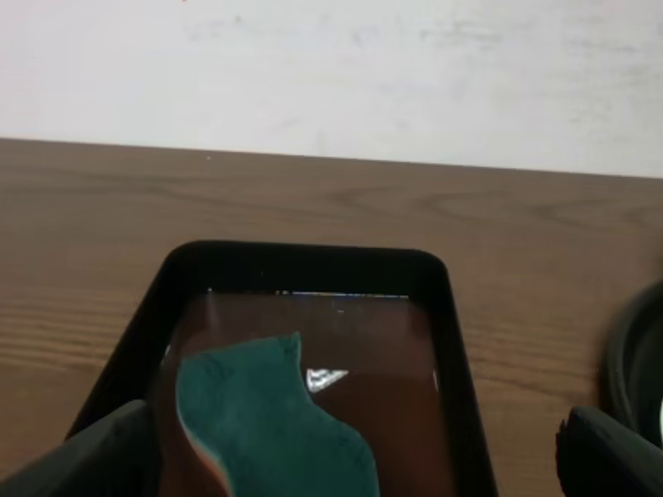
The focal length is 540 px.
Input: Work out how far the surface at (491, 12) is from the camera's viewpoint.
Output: 19.8 inches
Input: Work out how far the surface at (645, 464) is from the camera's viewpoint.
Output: 2.7 inches
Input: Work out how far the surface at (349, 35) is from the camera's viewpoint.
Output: 20.7 inches
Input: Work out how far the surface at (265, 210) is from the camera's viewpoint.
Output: 19.9 inches
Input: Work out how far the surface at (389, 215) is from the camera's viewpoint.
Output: 19.7 inches
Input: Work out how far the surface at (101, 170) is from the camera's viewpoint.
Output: 22.6 inches
